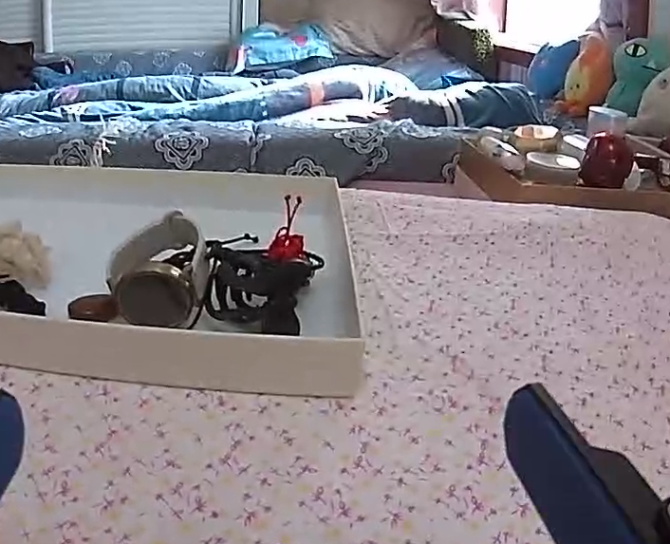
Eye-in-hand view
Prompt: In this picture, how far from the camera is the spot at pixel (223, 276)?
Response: 31.0cm, roughly.

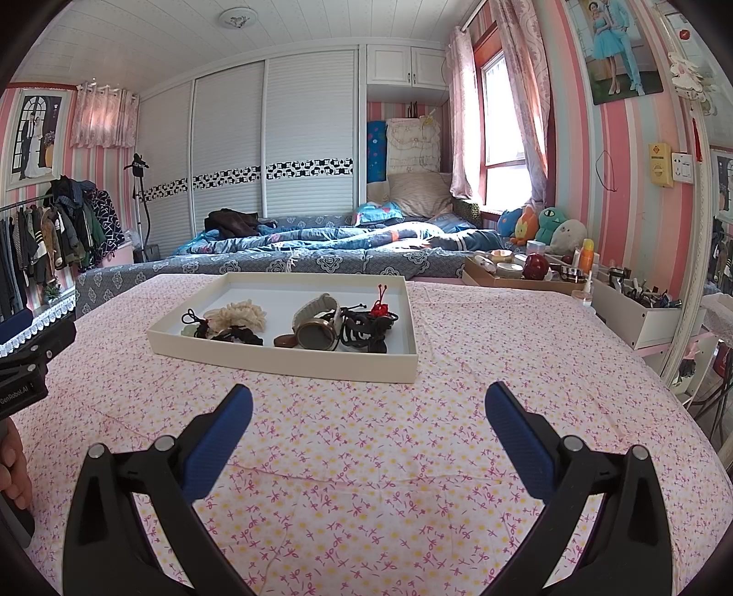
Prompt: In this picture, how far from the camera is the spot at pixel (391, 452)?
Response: 19.1cm, roughly.

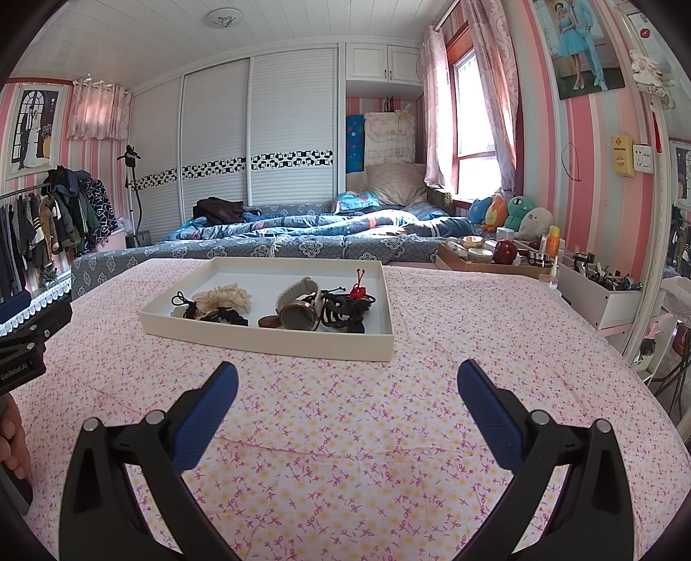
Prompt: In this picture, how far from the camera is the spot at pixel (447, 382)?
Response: 23.6cm, roughly.

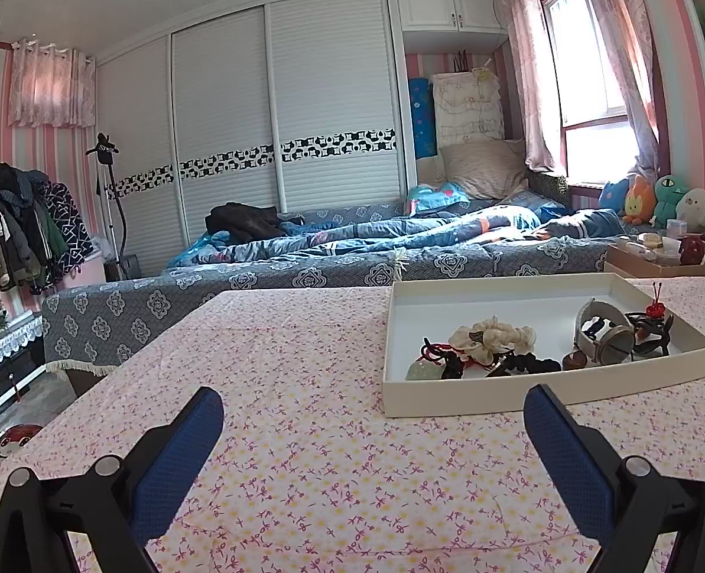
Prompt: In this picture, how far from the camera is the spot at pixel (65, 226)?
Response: 203.3cm, roughly.

